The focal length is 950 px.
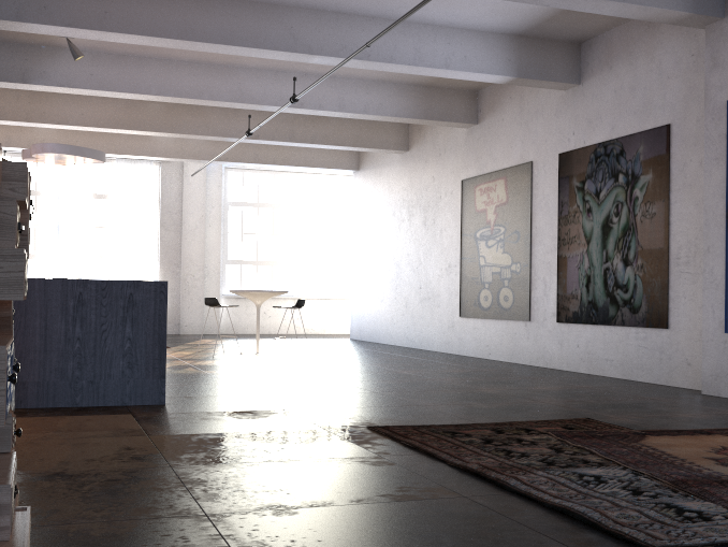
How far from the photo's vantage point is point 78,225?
20518 mm

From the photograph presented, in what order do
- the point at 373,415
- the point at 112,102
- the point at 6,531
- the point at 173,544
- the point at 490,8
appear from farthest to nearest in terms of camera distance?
the point at 112,102
the point at 490,8
the point at 373,415
the point at 173,544
the point at 6,531

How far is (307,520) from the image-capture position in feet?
11.9

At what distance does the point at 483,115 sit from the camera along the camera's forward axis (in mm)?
13956

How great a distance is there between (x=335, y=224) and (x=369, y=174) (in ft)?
12.6

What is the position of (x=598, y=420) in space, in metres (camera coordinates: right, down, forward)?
(1.65, 1.03, 6.59)

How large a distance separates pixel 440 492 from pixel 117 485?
144 cm

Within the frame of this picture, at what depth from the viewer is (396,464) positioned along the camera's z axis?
4857 mm

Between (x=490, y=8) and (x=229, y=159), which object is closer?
(x=490, y=8)

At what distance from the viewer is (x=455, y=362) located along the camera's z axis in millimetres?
12759

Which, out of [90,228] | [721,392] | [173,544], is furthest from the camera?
[90,228]

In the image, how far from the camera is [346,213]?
2267cm

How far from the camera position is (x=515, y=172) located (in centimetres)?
1292

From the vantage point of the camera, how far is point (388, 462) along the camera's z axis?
492 centimetres

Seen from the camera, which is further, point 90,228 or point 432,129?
point 90,228

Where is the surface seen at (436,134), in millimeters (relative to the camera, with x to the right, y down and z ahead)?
(1198, -2286, 15672)

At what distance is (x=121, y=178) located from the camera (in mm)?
20797

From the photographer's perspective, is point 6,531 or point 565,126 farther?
point 565,126

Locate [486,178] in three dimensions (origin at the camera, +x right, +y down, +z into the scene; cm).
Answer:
(179, -138, 1379)

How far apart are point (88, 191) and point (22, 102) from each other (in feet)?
18.9

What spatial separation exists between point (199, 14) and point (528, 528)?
7.75 metres

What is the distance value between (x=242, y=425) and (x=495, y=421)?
1.74 m

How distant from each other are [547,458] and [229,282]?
1729 centimetres
